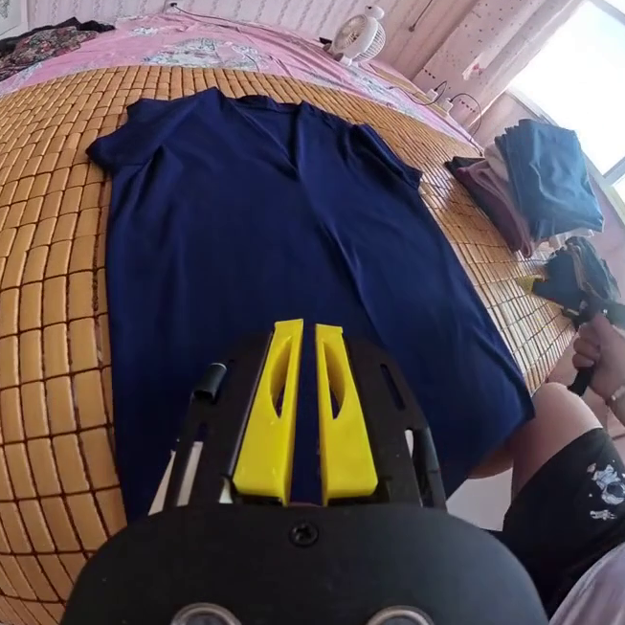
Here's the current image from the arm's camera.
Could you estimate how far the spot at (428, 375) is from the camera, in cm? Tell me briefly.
The distance from the camera to the spot at (428, 375) is 23.6 cm.
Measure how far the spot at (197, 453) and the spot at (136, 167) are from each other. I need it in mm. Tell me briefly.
The real-world distance between the spot at (197, 453) and the spot at (136, 167) is approximately 271 mm.
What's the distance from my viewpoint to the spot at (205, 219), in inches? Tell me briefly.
The spot at (205, 219) sits 8.5 in from the camera.
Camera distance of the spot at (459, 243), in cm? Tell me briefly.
The estimated depth of the spot at (459, 243) from the camera is 39.0 cm.
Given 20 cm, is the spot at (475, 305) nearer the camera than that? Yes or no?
No
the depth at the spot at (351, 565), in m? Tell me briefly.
The spot at (351, 565) has a depth from the camera of 0.038 m.
